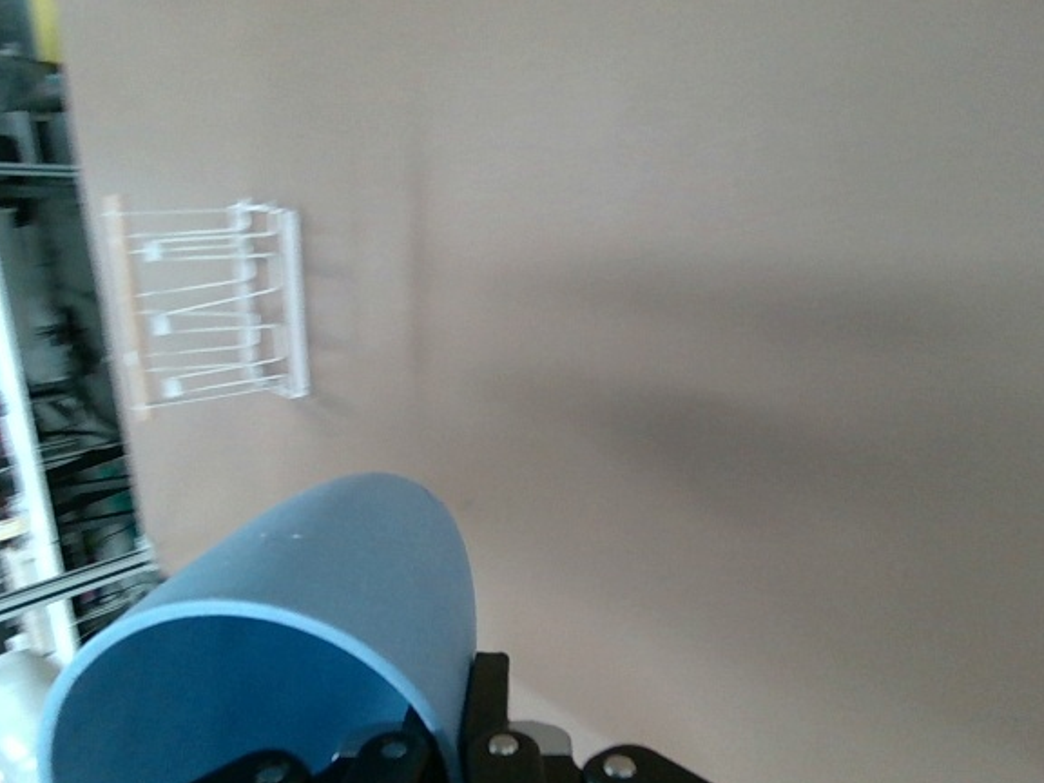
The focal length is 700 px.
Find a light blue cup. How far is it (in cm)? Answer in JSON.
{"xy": [323, 620], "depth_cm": 12.0}
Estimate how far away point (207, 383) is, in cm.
105.6
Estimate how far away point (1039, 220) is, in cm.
34.9
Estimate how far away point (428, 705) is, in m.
0.122
